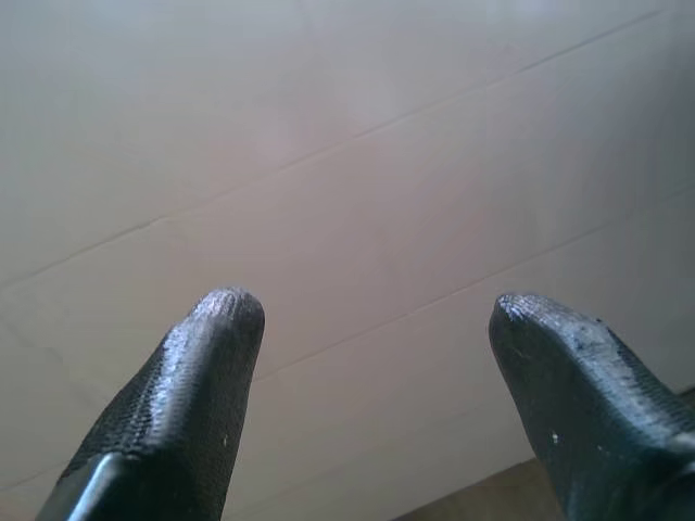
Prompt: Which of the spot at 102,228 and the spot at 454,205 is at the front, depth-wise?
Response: The spot at 102,228

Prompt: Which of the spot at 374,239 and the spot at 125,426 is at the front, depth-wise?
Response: The spot at 125,426

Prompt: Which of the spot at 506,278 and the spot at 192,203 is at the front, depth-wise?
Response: The spot at 192,203

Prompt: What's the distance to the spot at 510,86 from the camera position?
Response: About 45.4 centimetres

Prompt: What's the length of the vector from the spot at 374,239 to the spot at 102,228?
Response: About 28.9 centimetres

